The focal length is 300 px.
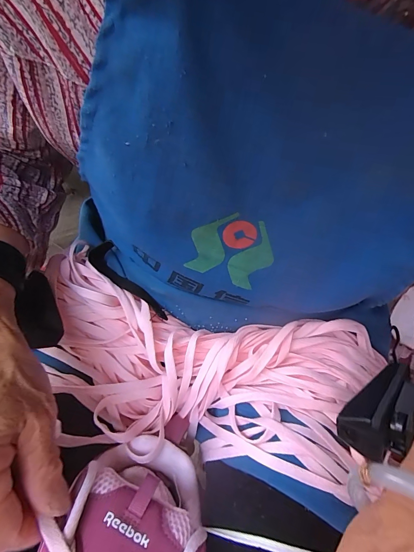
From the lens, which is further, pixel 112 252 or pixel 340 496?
pixel 112 252

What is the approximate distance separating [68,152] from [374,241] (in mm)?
234

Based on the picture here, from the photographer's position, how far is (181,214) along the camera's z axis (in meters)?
0.21

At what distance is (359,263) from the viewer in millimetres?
204

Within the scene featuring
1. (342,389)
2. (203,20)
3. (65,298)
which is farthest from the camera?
(65,298)

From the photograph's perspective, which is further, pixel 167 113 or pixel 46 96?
pixel 46 96

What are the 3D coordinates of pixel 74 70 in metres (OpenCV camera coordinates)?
(-0.078, -0.120, 0.177)

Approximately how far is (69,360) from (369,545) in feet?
0.79

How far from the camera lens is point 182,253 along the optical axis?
0.785 feet

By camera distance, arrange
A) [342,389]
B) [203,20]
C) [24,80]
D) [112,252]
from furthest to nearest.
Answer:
1. [112,252]
2. [342,389]
3. [24,80]
4. [203,20]

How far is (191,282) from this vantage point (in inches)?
10.06

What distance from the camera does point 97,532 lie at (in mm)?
177

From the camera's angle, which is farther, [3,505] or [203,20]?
[3,505]

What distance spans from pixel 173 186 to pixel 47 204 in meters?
0.16

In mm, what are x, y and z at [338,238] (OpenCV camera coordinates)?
(88, -25, 201)

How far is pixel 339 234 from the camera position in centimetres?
19.9

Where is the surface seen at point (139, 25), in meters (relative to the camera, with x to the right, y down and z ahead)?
(-0.032, -0.120, 0.144)

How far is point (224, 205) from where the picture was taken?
207 millimetres

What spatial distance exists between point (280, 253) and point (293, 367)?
10.3 centimetres

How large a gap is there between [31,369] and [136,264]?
12.3cm

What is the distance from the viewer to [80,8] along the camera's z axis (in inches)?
6.26

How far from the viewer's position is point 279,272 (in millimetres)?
241

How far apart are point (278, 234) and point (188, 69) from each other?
0.12 m
